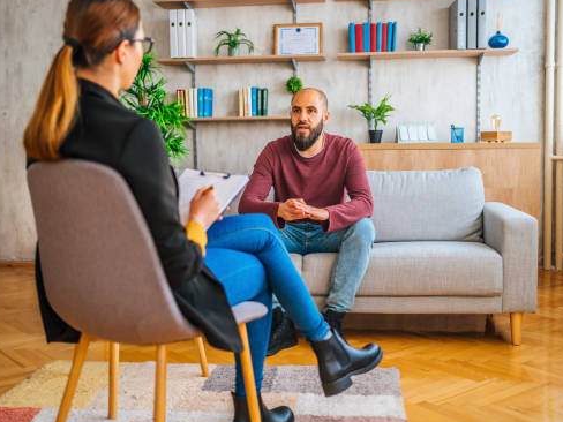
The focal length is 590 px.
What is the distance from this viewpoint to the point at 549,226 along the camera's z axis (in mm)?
4231

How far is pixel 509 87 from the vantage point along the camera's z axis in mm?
4324

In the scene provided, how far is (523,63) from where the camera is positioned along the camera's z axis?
4.29 m

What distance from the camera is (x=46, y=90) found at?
3.72 feet

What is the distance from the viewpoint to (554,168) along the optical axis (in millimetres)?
4299

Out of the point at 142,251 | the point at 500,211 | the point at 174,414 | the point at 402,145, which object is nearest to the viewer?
the point at 142,251

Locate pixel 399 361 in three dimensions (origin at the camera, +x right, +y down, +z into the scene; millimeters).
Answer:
(472, 600, 2345)

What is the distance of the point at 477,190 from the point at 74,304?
7.62 ft

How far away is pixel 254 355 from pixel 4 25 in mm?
4229

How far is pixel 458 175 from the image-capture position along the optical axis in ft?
10.1

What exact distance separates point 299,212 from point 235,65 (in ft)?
8.03

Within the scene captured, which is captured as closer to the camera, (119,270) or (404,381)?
(119,270)

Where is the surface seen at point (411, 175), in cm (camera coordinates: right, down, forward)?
(69, -19, 311)

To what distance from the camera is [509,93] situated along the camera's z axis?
433 cm

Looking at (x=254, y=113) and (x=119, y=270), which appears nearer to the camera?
(x=119, y=270)

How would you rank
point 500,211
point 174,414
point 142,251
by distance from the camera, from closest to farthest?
point 142,251 < point 174,414 < point 500,211

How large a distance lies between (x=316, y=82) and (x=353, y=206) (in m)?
2.18

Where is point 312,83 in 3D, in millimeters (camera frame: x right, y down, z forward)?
(235, -979, 4509)

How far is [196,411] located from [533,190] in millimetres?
2905

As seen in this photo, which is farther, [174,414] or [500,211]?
[500,211]

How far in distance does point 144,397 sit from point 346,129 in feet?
9.69

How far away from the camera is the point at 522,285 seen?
8.21 feet

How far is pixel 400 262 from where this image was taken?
8.30 feet
